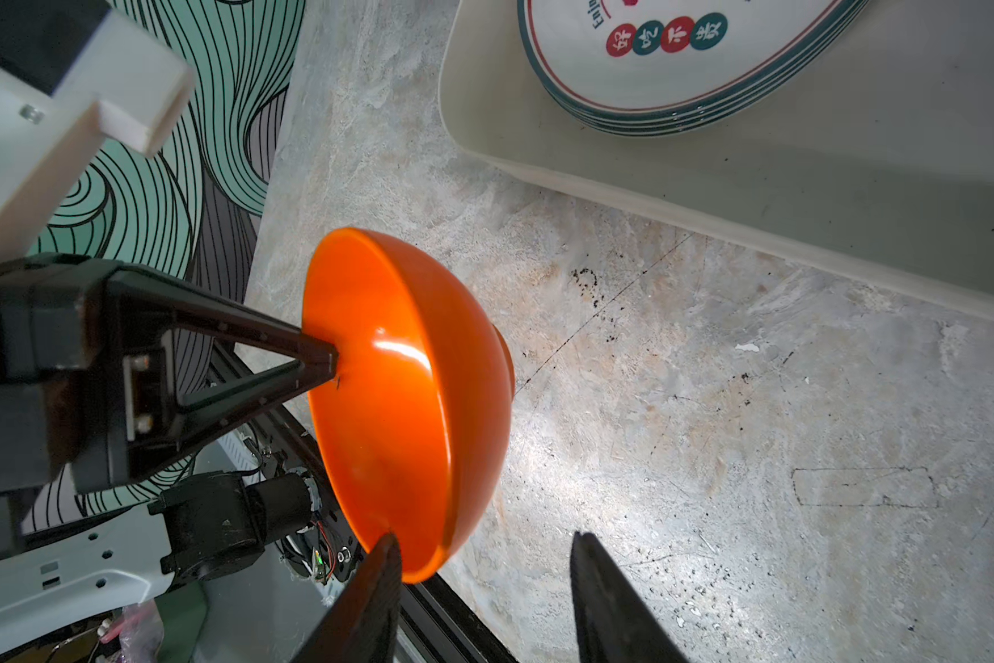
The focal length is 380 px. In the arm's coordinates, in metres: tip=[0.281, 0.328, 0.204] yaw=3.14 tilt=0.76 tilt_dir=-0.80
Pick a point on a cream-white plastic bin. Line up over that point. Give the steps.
Cream-white plastic bin: at (856, 176)
Where the gripper would land: (643, 427)
Gap right in the picture ≈ 0.110 m
Gap up in the picture ≈ 0.132 m
Picture right, in the arm's axes = (cos(yaw), sin(yaw)) = (cos(3.14), sin(3.14)) = (-1.000, 0.002)
Picture up, in the arm's axes = (-sin(yaw), cos(yaw)) = (-0.002, -1.000)
Move = gap right × picture right + gap up × picture up = 0.110 × (-1.000, 0.002) + 0.132 × (-0.002, -1.000) = (-0.110, -0.132) m
Target = tip + move = (0.281, 0.328) + (-0.110, -0.132) = (0.171, 0.196) m
Length of the move = √((-0.110)² + (-0.132)²) = 0.172 m
Lined up to begin with (within 0.02 m)? 0.172 ≥ 0.02, so no
